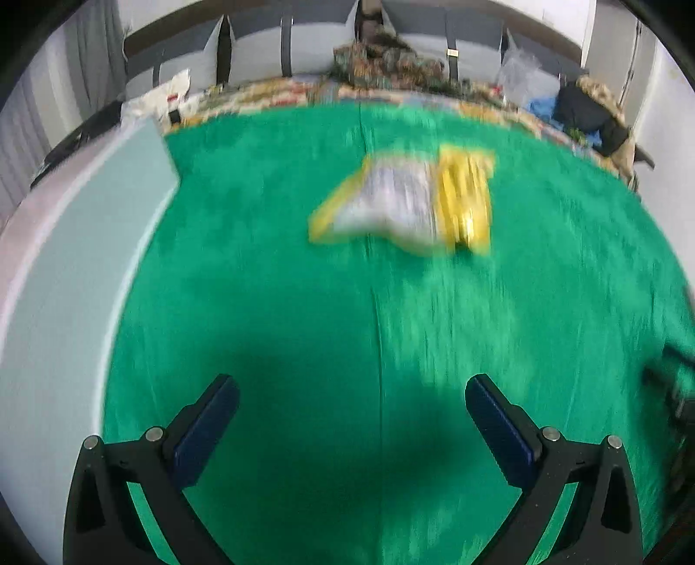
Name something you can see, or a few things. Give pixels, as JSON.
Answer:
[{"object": "pale grey board", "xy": [65, 270]}]

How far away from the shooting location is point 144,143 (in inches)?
6.59

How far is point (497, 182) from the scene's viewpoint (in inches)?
9.99

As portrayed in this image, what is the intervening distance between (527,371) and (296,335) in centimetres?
15.0

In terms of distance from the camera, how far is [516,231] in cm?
21.1

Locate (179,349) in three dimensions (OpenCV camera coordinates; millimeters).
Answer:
(-114, 34, 148)

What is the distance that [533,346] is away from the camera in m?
0.15

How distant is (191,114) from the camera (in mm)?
615

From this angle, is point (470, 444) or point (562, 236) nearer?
point (470, 444)

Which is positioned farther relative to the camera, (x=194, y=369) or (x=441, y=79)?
(x=441, y=79)

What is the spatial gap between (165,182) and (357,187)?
0.21m

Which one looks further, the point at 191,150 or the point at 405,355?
the point at 191,150

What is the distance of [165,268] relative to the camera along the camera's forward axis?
183mm

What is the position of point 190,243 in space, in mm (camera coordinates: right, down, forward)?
(-139, -47, 197)

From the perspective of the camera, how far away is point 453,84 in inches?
24.08

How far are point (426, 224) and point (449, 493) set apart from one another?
170mm

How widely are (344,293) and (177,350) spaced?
11.9 cm

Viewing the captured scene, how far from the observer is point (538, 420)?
124 millimetres
